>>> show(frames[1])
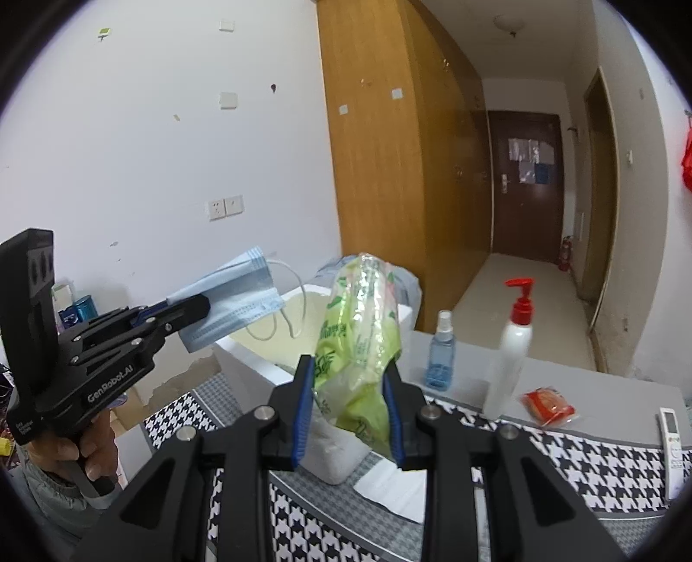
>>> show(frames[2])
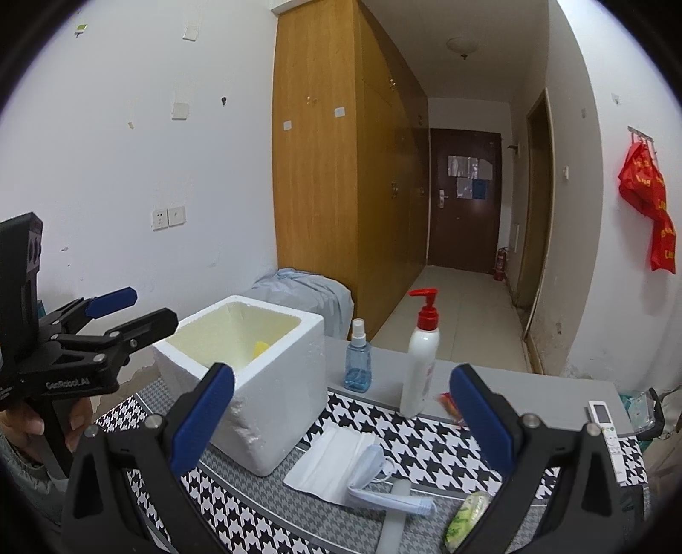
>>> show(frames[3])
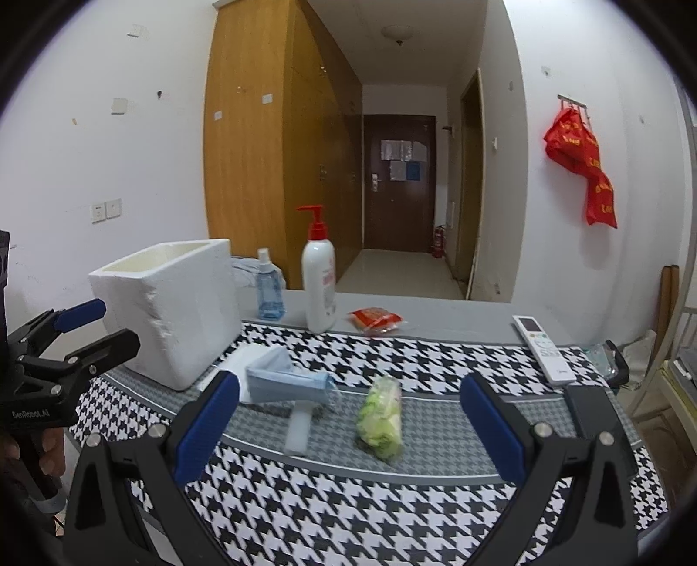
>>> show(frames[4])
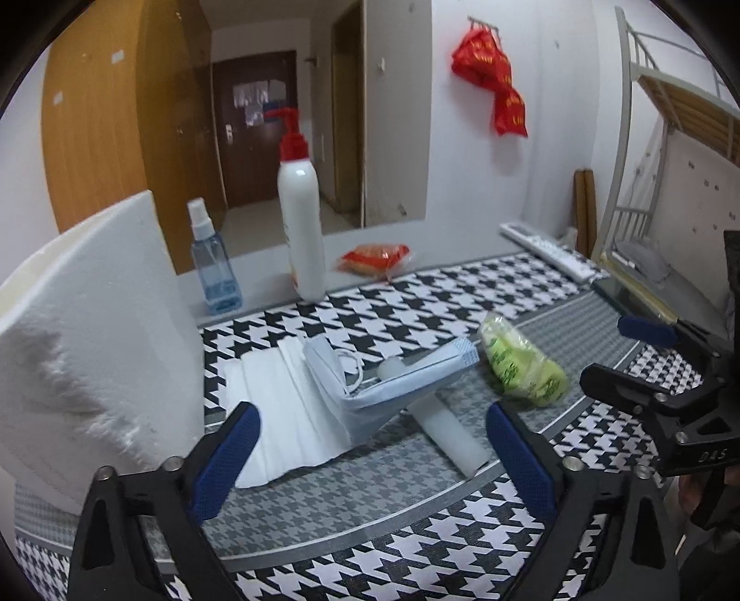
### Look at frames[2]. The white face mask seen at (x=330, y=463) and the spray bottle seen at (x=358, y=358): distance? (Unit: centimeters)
17cm.

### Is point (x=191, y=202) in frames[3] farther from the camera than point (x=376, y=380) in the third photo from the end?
Yes.

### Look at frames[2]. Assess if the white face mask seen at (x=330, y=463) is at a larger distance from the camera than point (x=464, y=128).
No.

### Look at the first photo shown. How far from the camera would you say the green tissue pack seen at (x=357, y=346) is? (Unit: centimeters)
11cm.

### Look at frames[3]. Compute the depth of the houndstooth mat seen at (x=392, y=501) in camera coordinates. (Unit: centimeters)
17cm.

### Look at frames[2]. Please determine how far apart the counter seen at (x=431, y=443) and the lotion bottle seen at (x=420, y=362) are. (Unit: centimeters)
12cm.

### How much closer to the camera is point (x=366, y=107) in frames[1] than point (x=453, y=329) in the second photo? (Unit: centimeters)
81cm.

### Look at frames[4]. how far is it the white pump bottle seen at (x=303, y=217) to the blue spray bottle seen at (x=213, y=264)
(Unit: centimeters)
11cm.

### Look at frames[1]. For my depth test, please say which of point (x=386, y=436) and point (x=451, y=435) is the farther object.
Point (x=386, y=436).

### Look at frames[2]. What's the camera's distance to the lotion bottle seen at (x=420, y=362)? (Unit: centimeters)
32cm.

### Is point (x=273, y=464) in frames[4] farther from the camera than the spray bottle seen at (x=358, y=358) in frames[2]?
No.

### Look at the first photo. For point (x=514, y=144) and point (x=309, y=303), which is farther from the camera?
Point (x=514, y=144).

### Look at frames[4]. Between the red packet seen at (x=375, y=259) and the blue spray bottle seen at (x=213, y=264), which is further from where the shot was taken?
The red packet.

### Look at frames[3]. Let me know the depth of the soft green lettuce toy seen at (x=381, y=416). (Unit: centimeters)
22cm.

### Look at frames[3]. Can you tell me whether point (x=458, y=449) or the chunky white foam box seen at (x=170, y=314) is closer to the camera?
Point (x=458, y=449).

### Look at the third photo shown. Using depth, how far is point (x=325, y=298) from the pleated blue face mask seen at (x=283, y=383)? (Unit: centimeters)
19cm.

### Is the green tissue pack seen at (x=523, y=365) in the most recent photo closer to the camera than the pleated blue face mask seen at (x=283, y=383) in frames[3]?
Yes.

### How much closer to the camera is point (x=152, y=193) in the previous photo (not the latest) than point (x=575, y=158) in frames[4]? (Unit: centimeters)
38cm.

